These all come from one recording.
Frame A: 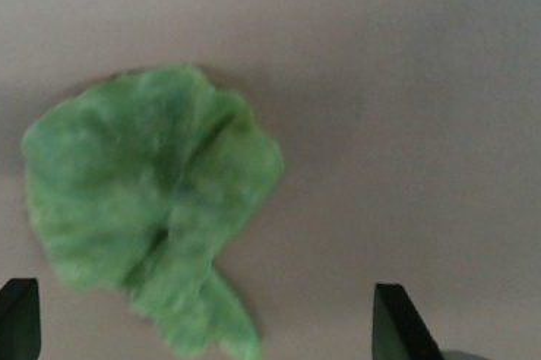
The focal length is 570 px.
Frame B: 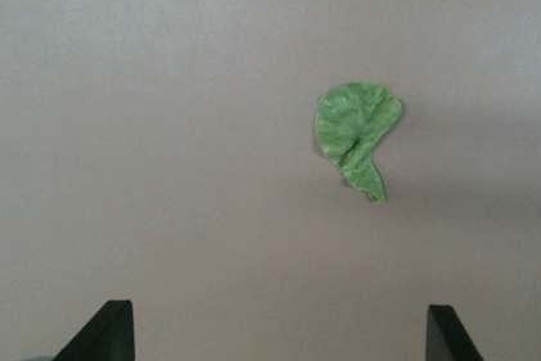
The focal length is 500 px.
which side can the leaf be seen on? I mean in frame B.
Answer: right
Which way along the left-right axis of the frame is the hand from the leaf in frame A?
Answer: right
